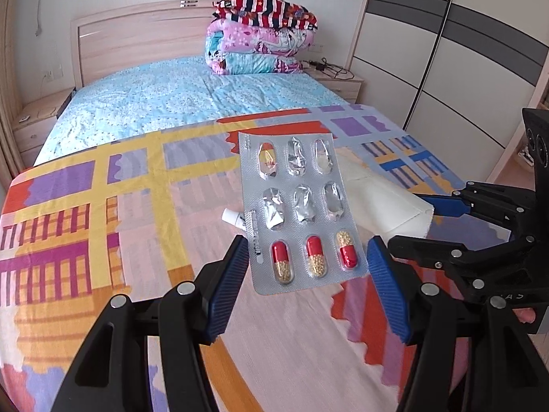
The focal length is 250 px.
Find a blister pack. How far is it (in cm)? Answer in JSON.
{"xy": [305, 242], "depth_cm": 11.9}
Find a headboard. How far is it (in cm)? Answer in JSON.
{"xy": [178, 37], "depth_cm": 134.2}
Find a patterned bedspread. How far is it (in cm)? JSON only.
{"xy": [136, 224], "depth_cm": 21.4}
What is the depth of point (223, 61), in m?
1.271
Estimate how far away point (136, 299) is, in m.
0.160
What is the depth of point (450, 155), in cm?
162.7
